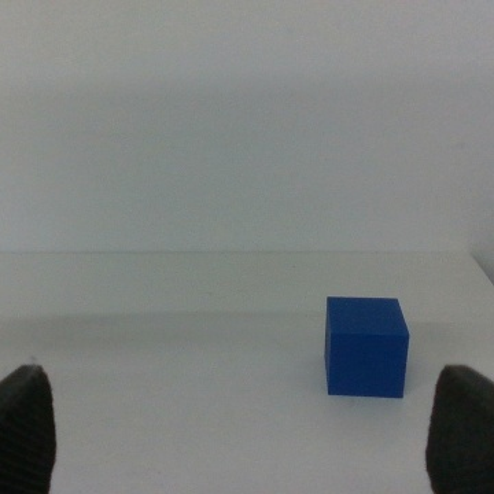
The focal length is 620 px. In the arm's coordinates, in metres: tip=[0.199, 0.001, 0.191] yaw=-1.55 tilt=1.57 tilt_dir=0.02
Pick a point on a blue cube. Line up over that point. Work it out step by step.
Blue cube: pixel (365, 327)
Going straight down, the gripper lands: below the image
Gap right in the image ≈ 0.094 m
Gap up in the image ≈ 0.273 m
Image right, in the arm's axes = (cos(yaw), sin(yaw)) = (cos(-1.55), sin(-1.55)) = (0.021, -1.000)
Image up, in the arm's axes = (-sin(yaw), cos(yaw)) = (1.000, 0.021)
Move = gap right × image right + gap up × image up = 0.094 × (0.021, -1.000) + 0.273 × (1.000, 0.021) = (0.275, -0.088) m
Target = tip + move = (0.199, 0.001) + (0.275, -0.088) = (0.474, -0.087) m
Length of the move = √(0.275² + (-0.088)²) = 0.289 m
Lined up before moving (within 0.02 m)? 0.289 ≥ 0.02, so no
